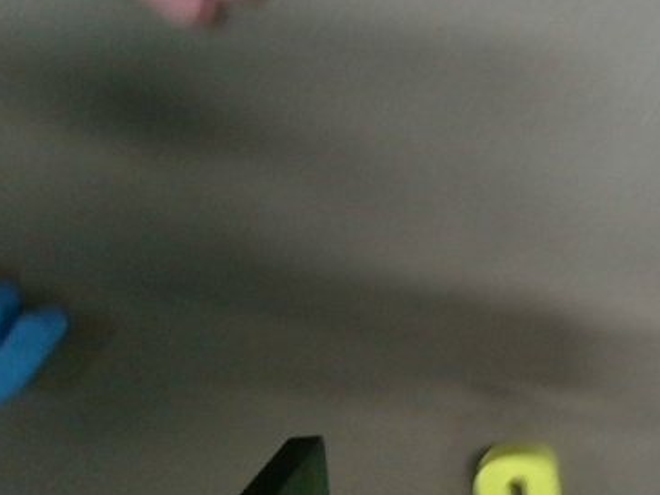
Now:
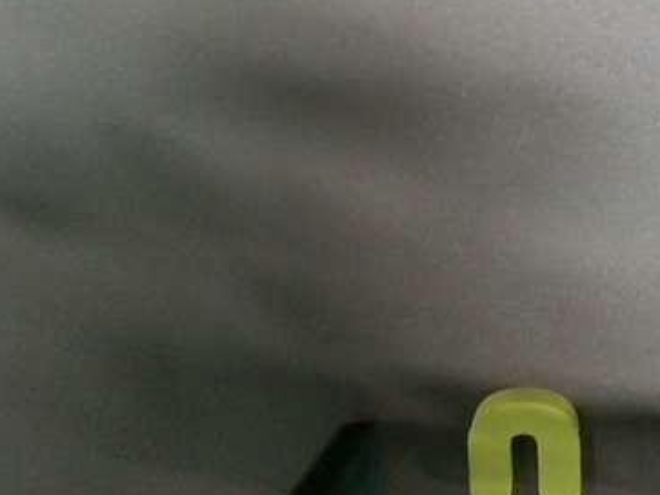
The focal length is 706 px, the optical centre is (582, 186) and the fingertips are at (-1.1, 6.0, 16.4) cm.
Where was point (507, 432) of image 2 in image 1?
[503, 477]
